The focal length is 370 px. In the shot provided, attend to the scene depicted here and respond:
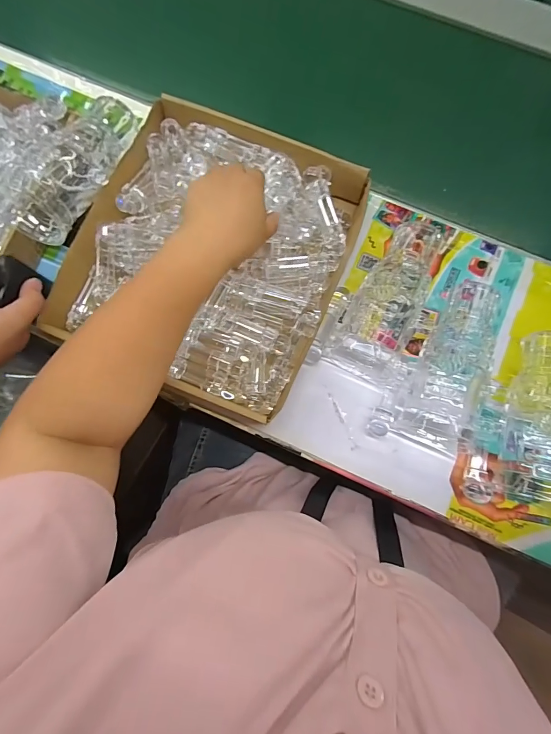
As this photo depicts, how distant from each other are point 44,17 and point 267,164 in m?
1.080

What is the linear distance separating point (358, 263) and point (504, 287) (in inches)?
7.02

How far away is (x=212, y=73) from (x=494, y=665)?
1.354 metres

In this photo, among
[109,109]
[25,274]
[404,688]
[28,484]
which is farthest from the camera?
[109,109]

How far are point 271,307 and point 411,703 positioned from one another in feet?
1.118

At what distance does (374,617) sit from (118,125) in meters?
0.534

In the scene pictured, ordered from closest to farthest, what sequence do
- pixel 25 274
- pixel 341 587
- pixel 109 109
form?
pixel 341 587 → pixel 25 274 → pixel 109 109

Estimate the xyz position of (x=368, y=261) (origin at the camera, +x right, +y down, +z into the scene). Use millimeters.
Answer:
(114, -129, 454)

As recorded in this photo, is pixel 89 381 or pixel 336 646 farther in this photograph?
pixel 89 381

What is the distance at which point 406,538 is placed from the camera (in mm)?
514

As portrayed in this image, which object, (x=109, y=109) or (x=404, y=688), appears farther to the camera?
(x=109, y=109)

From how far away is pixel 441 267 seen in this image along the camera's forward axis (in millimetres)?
456

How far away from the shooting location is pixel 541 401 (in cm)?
37.6

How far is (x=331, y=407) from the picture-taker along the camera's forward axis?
16.88 inches

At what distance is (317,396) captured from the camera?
1.418 ft

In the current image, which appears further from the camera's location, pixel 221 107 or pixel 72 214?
pixel 221 107

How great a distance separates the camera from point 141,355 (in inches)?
11.98

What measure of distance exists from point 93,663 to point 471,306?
0.432m

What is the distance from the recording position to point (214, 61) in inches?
40.60

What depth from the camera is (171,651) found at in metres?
0.193

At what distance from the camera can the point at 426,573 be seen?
0.502 metres

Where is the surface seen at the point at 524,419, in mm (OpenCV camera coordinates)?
(258, 54, 386)

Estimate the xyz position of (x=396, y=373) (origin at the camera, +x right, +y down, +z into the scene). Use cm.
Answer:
(13.7, 0.7, 42.1)
